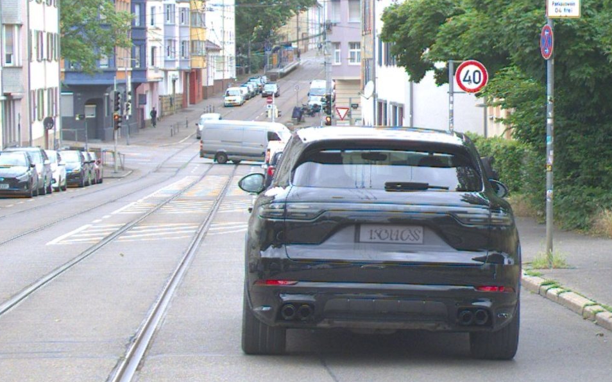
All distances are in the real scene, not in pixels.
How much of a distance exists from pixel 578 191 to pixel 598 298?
14.8 m

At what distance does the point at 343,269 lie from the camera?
1462 cm

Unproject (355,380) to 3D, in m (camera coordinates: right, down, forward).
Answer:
(0.33, 1.24, 14.51)

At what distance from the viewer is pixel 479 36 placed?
1591 inches

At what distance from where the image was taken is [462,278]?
48.2 ft

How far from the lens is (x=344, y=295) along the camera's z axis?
14.6 metres

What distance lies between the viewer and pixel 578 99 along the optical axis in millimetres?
35642

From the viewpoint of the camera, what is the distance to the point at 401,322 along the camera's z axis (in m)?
14.8

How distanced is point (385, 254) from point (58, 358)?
271 centimetres

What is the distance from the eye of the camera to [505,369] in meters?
15.3

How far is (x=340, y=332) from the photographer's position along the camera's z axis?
15.3 meters

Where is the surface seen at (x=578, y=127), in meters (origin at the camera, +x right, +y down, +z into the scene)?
(4.41, -1.02, 35.41)

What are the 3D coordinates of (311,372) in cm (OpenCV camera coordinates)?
(4, 122, 1483)

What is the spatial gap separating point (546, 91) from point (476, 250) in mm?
22094

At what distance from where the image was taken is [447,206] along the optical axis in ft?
48.3
